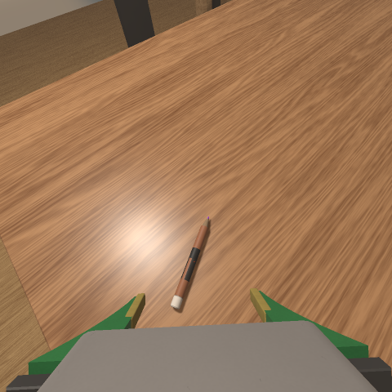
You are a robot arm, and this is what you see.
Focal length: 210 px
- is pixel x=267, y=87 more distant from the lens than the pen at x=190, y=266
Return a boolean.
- True
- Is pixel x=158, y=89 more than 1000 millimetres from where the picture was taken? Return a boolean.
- False
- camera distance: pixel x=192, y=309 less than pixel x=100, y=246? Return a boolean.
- True
